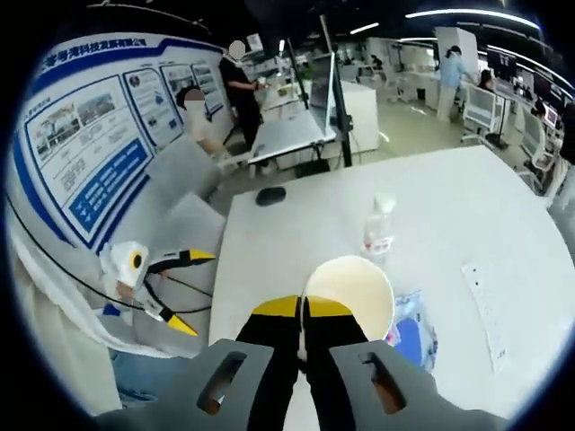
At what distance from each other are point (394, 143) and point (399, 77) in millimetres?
2773

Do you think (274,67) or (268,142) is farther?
(274,67)

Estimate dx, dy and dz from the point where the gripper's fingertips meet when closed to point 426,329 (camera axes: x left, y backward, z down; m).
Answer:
(-0.217, -0.104, 0.162)

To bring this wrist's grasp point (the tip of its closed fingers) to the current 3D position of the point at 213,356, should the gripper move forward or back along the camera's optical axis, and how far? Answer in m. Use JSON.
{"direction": "back", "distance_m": 0.084}

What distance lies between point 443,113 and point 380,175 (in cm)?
327.9

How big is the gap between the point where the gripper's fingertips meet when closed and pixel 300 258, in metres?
0.30

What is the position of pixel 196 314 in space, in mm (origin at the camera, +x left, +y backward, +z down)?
(240, -346, 247)

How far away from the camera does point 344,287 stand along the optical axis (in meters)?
0.12

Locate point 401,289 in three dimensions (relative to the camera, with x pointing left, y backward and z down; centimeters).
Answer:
(-20.2, -31.3, 15.9)

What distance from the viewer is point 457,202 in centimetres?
41.2

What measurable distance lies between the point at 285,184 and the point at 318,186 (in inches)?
4.70

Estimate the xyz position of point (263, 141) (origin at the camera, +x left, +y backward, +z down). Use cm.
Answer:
(12.2, -62.1, -23.5)

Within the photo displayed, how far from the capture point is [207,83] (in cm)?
300.1

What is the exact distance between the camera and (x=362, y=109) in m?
1.69

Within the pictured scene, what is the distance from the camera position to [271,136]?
63.9 cm

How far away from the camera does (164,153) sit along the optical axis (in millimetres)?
914

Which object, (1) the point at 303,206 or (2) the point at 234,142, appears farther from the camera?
(2) the point at 234,142

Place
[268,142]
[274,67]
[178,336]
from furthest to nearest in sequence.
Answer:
[274,67], [268,142], [178,336]

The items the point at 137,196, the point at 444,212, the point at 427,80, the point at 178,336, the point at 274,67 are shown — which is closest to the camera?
the point at 178,336

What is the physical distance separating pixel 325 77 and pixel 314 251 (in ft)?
1.51

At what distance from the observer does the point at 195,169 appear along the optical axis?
3.654 feet

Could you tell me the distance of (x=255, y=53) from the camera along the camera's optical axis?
3413 mm

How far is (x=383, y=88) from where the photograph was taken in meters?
3.71

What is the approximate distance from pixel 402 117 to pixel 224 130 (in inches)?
137.78

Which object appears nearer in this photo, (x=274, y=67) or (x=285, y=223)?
(x=285, y=223)

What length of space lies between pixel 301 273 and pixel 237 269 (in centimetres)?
16.3

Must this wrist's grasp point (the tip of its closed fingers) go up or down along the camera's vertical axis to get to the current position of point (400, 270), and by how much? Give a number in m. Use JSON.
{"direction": "down", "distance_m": 0.073}
